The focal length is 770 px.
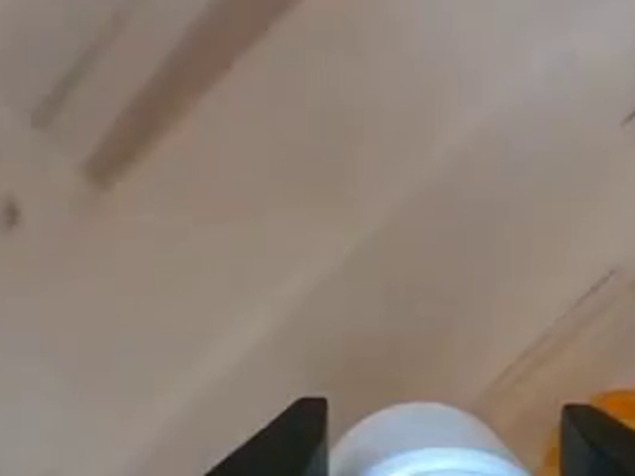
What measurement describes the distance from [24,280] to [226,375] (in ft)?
0.149

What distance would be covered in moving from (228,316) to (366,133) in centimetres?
4.8

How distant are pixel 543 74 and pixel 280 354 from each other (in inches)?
3.25

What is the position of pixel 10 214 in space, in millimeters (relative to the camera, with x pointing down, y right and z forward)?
(-4, -60, 159)

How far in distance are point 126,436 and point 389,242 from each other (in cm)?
7.2

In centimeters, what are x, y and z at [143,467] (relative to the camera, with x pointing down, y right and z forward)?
(5.1, -3.8, 17.1)

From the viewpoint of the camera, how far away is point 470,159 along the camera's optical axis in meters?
0.165

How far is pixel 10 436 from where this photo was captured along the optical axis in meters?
0.167

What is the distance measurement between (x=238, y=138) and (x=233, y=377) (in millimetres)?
51

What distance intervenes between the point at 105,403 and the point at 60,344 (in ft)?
0.052

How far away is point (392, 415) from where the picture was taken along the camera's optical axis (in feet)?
0.534

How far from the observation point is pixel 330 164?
0.163 meters

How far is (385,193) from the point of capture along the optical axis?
0.541 ft

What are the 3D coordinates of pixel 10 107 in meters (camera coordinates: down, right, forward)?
(-0.024, -0.058, 0.156)

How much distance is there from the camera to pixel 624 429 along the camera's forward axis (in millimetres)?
93

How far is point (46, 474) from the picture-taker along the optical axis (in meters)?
0.169

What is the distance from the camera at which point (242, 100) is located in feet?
0.522

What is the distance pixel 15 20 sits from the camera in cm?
15.3
